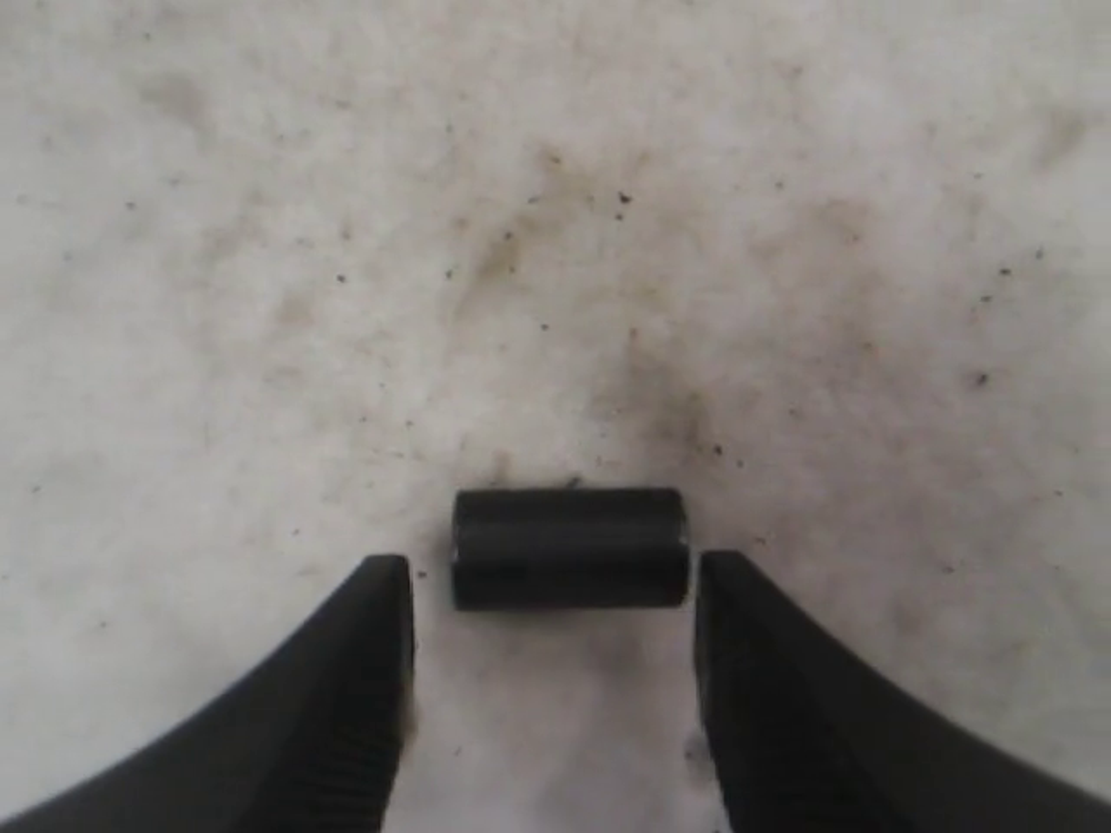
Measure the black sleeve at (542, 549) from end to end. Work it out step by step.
Real size ≈ 3.4 cm
Opposite edges: (453, 549), (688, 549)
Size in pixels = 688 - 453 = 235 px
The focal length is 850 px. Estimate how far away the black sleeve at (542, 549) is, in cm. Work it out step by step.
Distance = focal length · real size / size in pixels = 850 · 3.4 / 235 = 12.3 cm
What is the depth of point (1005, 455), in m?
0.136
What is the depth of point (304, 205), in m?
0.127
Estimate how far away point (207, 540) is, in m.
0.135
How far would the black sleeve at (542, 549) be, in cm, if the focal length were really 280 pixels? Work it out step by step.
Distance = focal length · real size / size in pixels = 280 · 3.4 / 235 = 4.1 cm
